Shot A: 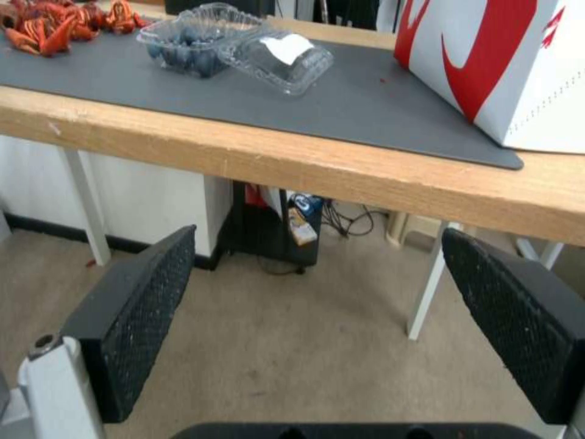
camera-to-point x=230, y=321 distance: 108 cm
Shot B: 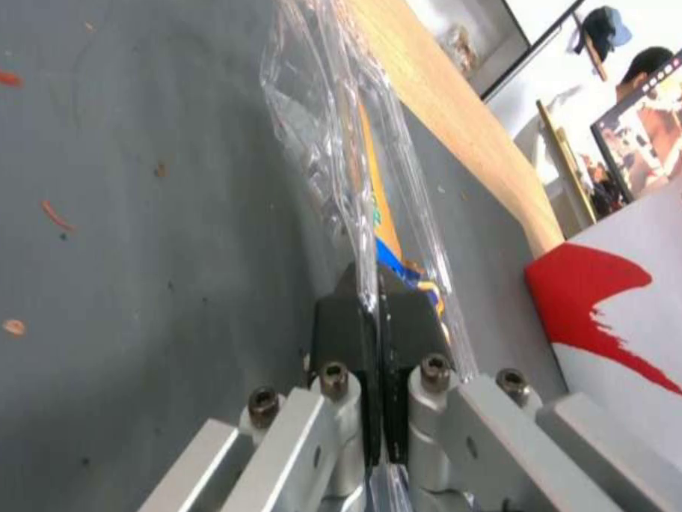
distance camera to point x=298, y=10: 17 cm
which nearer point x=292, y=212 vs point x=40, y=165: Point x=40, y=165
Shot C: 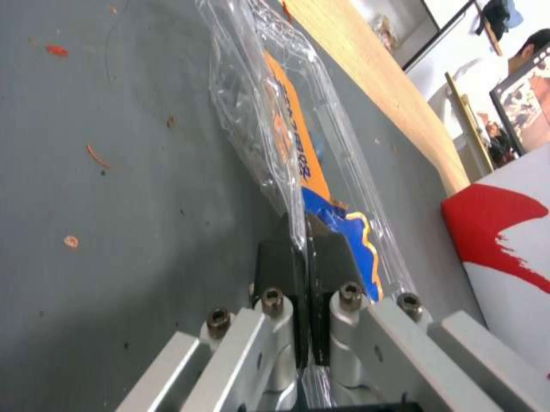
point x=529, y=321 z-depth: 31 cm
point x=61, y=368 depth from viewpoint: 7 cm
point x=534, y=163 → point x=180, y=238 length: 40 cm
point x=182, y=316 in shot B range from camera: 12 cm
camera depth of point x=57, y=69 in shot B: 12 cm
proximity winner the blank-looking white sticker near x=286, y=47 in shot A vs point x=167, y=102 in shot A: Point x=167, y=102 in shot A
